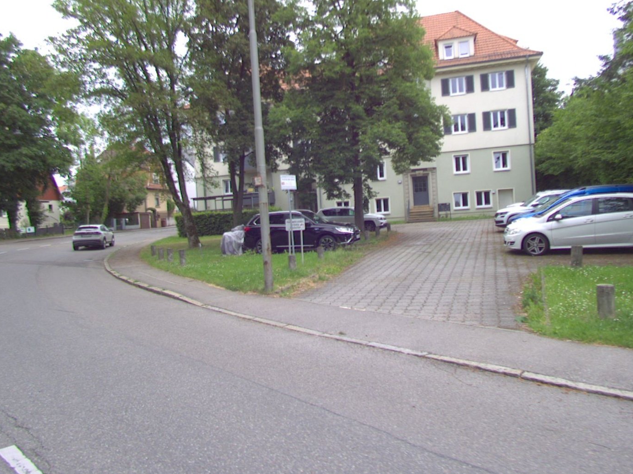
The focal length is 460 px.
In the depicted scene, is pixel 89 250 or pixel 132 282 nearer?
pixel 132 282

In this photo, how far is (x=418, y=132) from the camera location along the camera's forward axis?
19597 millimetres

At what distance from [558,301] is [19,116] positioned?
39.6 m

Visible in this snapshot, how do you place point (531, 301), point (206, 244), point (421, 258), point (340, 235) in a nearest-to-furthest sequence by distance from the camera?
point (531, 301)
point (421, 258)
point (340, 235)
point (206, 244)

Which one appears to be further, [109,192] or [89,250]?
[109,192]

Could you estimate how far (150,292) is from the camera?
11410 mm

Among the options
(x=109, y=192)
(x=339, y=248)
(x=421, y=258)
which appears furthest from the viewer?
(x=109, y=192)

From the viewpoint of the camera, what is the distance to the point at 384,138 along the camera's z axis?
719 inches

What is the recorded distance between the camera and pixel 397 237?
74.3 feet

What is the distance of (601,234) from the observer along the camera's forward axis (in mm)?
11986

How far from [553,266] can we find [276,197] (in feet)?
107

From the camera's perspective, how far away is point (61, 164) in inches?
1493

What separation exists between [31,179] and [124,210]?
73.1 feet

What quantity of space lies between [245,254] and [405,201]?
2035 centimetres

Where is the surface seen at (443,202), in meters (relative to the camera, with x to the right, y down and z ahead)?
(9.78, -2.62, 34.99)

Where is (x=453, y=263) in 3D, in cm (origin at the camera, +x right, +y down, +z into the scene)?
(368, 69, 1227)

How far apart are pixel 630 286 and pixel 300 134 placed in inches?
705

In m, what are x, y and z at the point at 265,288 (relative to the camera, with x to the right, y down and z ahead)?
(-1.08, 1.08, 9.94)

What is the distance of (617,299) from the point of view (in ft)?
19.3

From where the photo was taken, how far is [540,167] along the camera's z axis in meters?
31.3

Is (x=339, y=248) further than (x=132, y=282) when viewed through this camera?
Yes

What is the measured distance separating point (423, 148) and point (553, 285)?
468 inches

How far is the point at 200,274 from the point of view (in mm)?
12812
